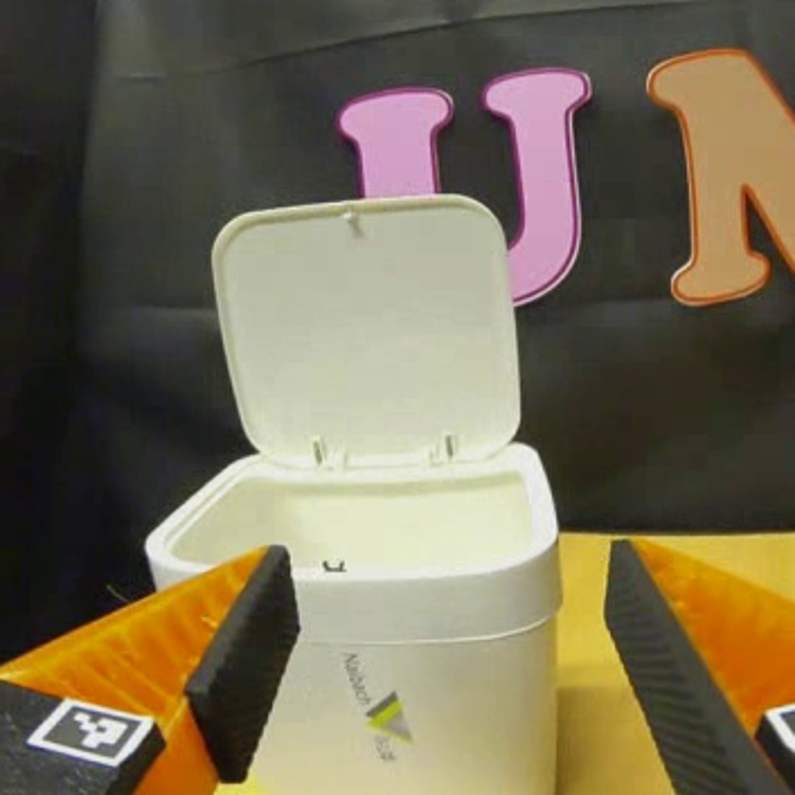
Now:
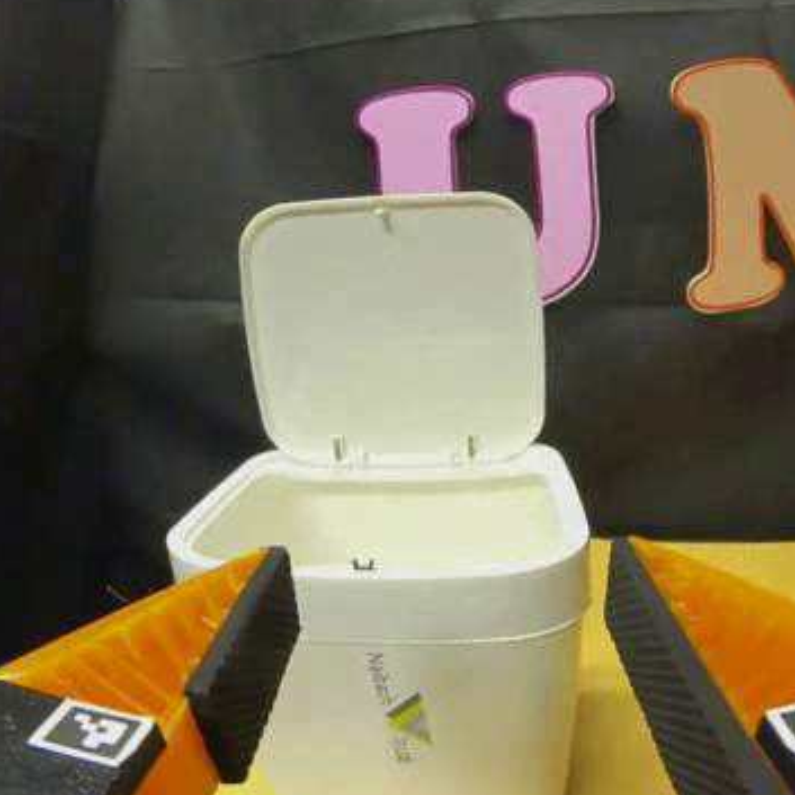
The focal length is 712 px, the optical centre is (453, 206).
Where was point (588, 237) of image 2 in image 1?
[571, 233]
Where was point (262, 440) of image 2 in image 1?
[244, 444]
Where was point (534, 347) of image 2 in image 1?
[507, 347]
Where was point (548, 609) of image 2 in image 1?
[523, 607]
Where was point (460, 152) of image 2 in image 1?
[441, 151]
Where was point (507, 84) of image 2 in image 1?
[485, 83]
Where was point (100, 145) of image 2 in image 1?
[86, 155]
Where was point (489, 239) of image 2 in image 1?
[458, 241]
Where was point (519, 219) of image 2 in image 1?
[486, 220]
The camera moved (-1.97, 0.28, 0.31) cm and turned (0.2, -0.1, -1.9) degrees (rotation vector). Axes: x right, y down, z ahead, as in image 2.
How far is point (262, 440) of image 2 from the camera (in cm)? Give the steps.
Same point in image 1: (244, 444)
Lens distortion: too large to triangulate
Depth ≈ 89.3 cm
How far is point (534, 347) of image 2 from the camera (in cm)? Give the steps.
Same point in image 1: (507, 347)
Lens distortion: too large to triangulate
Depth ≈ 44.5 cm
